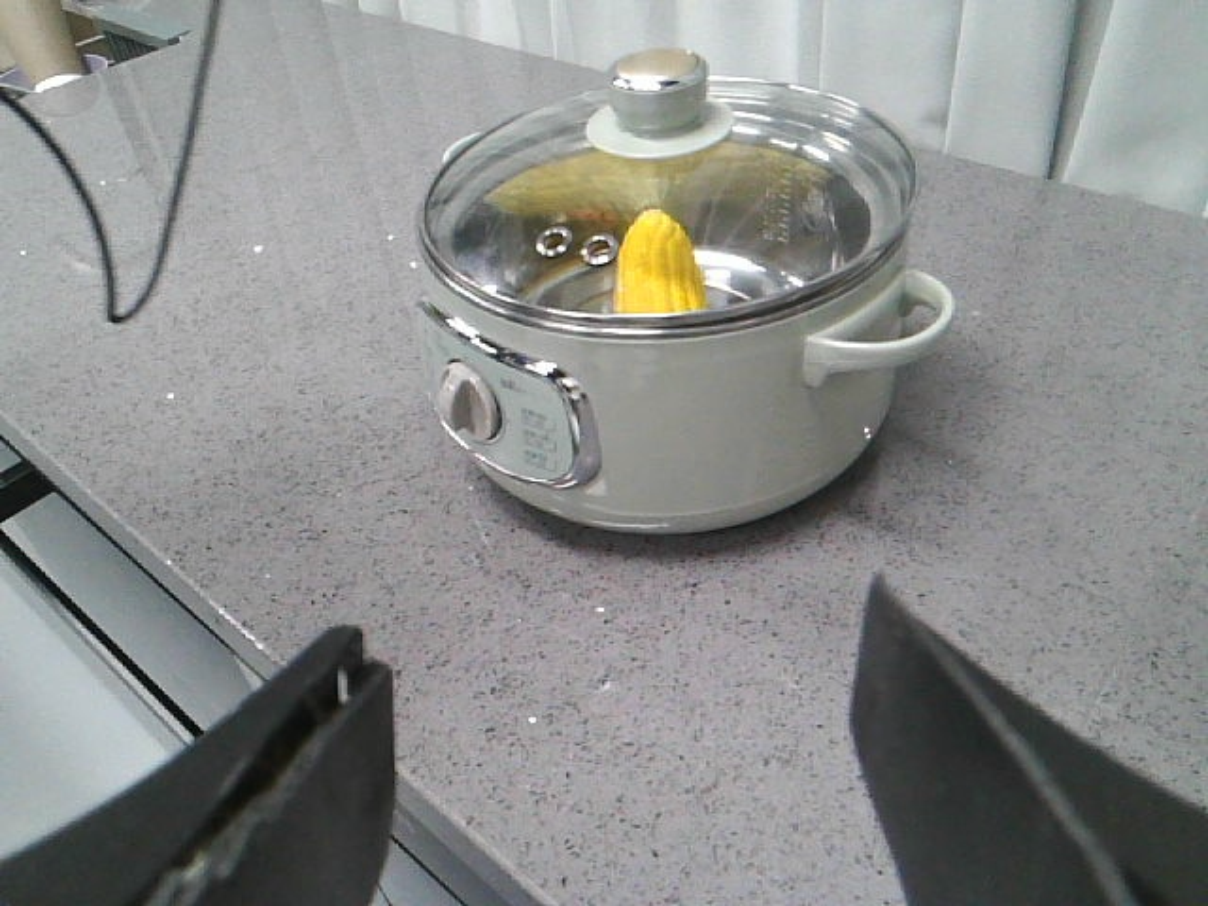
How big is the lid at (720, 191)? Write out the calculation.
Physical span ≈ 23.4 cm
Edges: (429, 191), (914, 191)
Span in the image = 914 - 429 = 485 px
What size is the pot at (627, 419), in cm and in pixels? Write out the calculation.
Physical span ≈ 22.6 cm
Edges: (425, 362), (905, 226)
Span in the image = √((905 - 425)² + (362 - 226)²) = 499 px
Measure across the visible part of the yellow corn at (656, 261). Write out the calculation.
Physical span ≈ 4.4 cm
Edges: (616, 261), (693, 261)
Span in the image = 693 - 616 = 77 px
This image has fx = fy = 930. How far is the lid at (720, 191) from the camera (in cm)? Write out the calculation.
Distance = focal length × physical span / span in the image = 930 × 23.4 / 485 = 44.9 cm
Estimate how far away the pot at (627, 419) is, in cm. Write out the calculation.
Distance = focal length × physical span / span in the image = 930 × 22.6 / 499 = 42.1 cm
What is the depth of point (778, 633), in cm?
41.9
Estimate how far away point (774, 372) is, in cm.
38.5
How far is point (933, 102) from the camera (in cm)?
73.7
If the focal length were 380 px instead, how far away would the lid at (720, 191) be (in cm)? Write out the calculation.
Distance = focal length × physical span / span in the image = 380 × 23.4 / 485 = 18.3 cm
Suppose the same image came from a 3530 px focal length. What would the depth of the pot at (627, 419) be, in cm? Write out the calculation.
Distance = focal length × physical span / span in the image = 3530 × 22.6 / 499 = 159.9 cm
